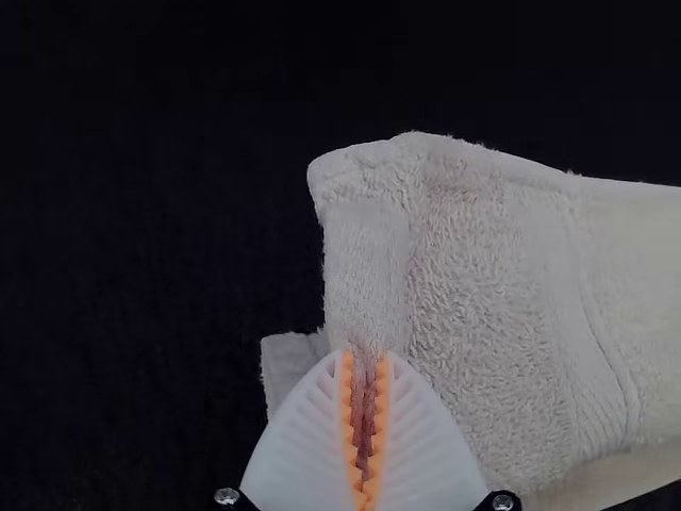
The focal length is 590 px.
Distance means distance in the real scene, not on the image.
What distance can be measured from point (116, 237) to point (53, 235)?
3.1cm

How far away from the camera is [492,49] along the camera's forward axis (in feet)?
0.94

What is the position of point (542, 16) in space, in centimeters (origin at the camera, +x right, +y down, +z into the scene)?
(10.1, -14.8, 30.5)

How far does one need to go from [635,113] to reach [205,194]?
0.756 feet

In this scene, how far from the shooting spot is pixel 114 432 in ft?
0.61

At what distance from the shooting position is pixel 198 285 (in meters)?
0.21

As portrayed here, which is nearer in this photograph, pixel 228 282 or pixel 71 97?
pixel 228 282

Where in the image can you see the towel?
(479,286)

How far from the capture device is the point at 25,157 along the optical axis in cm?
22.1

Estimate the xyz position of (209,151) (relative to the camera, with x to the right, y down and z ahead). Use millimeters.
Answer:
(-68, -48, 236)

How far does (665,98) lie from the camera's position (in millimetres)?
299

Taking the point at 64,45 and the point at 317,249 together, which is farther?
the point at 64,45

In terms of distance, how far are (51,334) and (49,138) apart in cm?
9.4

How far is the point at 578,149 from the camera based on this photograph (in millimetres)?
268

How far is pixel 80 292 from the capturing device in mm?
204

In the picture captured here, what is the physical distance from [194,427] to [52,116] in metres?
0.16

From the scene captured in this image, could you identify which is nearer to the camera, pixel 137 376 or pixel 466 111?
pixel 137 376

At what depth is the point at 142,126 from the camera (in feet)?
0.77
